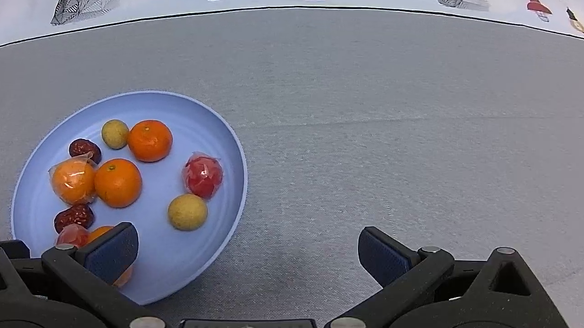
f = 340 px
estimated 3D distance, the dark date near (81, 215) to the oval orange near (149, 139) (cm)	8.4
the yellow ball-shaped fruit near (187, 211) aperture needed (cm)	2.9
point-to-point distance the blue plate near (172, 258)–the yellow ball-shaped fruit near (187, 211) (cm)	3.6
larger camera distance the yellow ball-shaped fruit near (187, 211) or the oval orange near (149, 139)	oval orange
